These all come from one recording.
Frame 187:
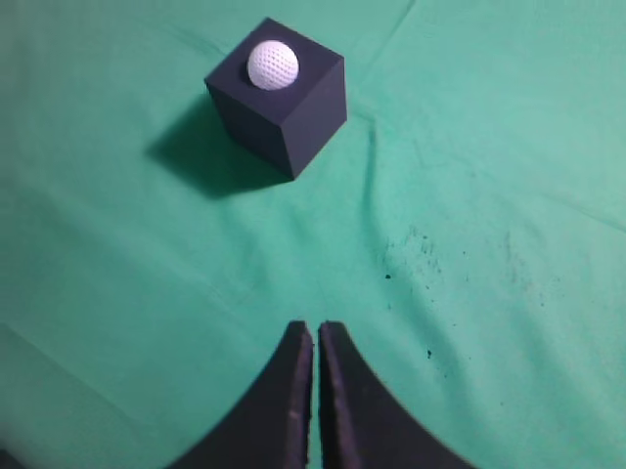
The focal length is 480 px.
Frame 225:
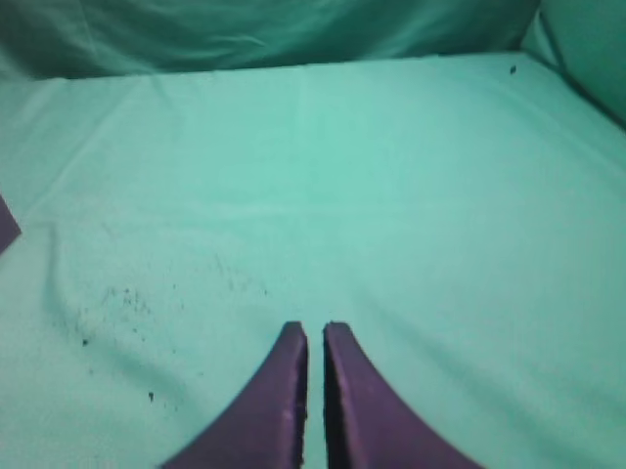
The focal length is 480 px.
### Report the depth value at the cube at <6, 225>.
38.3cm

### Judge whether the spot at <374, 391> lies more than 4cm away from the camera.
yes

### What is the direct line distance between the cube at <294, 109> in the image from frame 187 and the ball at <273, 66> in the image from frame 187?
3.7cm

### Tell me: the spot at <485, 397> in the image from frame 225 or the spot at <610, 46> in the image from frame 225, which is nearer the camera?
the spot at <485, 397> in the image from frame 225

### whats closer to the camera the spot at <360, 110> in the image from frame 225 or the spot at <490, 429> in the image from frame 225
the spot at <490, 429> in the image from frame 225

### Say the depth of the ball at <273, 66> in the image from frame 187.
36.4cm

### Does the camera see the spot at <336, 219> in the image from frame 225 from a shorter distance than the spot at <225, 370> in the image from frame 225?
no

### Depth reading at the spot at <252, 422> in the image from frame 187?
7.4cm

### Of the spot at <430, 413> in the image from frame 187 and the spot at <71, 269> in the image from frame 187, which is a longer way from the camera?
the spot at <71, 269> in the image from frame 187

